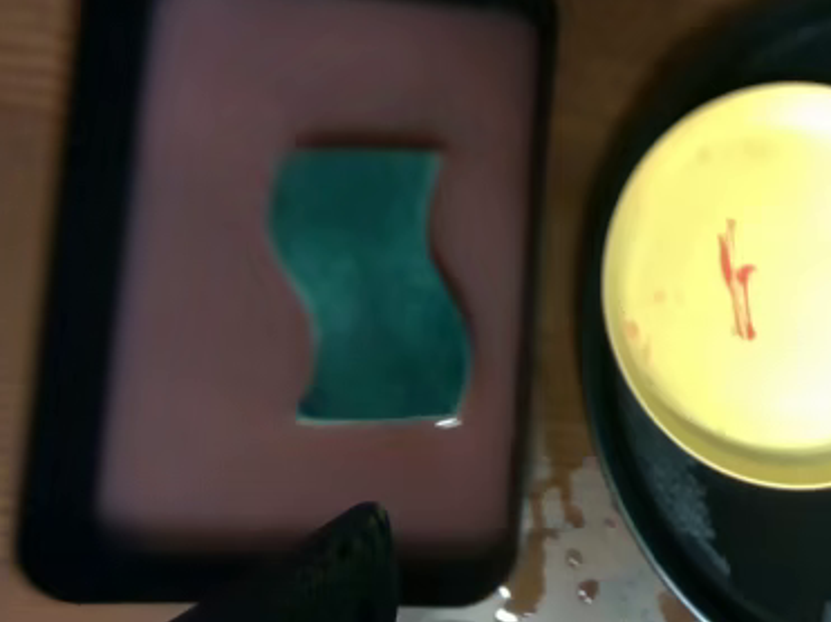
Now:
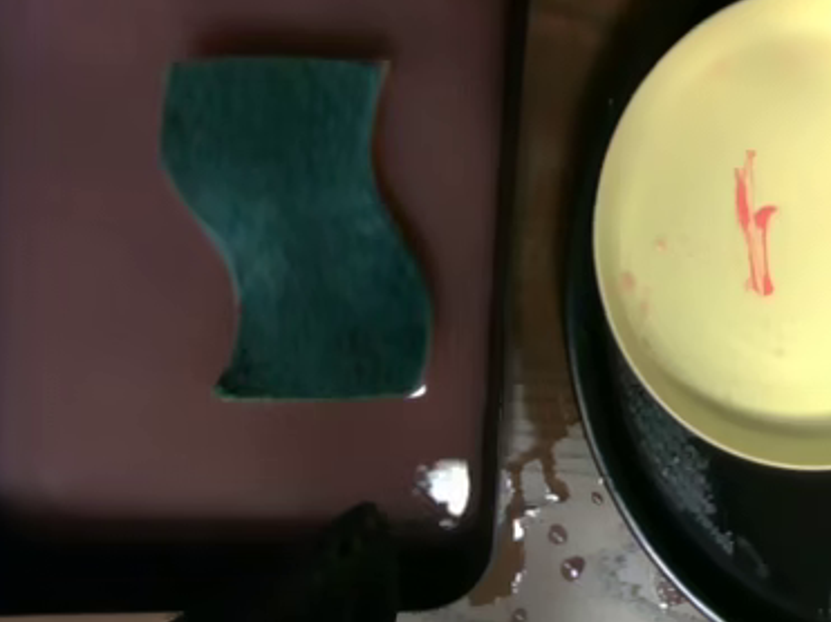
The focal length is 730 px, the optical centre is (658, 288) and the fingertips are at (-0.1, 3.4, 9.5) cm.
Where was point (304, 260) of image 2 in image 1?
[371, 305]
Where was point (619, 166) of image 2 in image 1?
[622, 233]
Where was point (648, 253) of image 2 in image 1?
[649, 306]
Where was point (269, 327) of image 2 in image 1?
[341, 359]
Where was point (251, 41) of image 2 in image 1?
[339, 138]
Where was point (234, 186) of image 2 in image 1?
[321, 246]
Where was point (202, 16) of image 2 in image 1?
[302, 121]
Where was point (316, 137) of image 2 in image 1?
[385, 209]
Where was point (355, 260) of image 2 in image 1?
[410, 306]
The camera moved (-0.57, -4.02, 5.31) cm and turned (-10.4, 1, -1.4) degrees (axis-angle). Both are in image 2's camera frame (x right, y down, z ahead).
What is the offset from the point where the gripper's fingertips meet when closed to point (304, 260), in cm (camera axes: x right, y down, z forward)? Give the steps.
Same point in image 1: (371, 305)
Lens distortion: small
Without the rotation = (371, 305) rotated by (10.4, -1, 1.4) degrees = (354, 164)
Shift in y = 164 − 260 = -96 px
Pixels from centre = 164 − 288 = -124 px
Depth = (focal length × move down − pixels from centre × move ahead) ÷ shift = (730 × (-4.02) − (-124) × 5.31) ÷ (-96) = (-2934.6 − (-658.44)) ÷ (-96) = -2276.16 ÷ (-96) = 23.7 cm
Right of the camera = (x − centre x) × depth ÷ focal length = (304 − 658) × 23.7 ÷ 730 = -11.5 cm
Down from the camera = (y − centre y) × depth ÷ focal length = (260 − 288) × 23.7 ÷ 730 = -0.9 cm
From the fingertips = (right, down, depth) − fingertips = (-11.5, -0.9, 23.7) − (-0.1, 3.4, 9.5) = (-11.4, -4.3, 14.2) cm
If I closed now, would that point be between the fingertips? no
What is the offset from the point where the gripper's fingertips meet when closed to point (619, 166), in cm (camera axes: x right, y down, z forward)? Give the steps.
Same point in image 1: (622, 233)
Lens distortion: small
Without the rotation = (622, 233) rotated by (10.4, -1, 1.4) degrees = (611, 95)
Shift in y = 95 − 166 = -71 px
Pixels from centre = 95 − 288 = -193 px
Depth = (focal length × move down − pixels from centre × move ahead) ÷ shift = (730 × (-4.02) − (-193) × 5.31) ÷ (-71) = (-2934.6 − (-1024.83)) ÷ (-71) = -1909.77 ÷ (-71) = 26.9 cm
Right of the camera = (x − centre x) × depth ÷ focal length = (619 − 658) × 26.9 ÷ 730 = -1.4 cm
Down from the camera = (y − centre y) × depth ÷ focal length = (166 − 288) × 26.9 ÷ 730 = -4.5 cm
From the fingertips = (right, down, depth) − fingertips = (-1.4, -4.5, 26.9) − (-0.1, 3.4, 9.5) = (-1.3, -7.9, 17.4) cm
If I closed now, would that point be between the fingertips? no
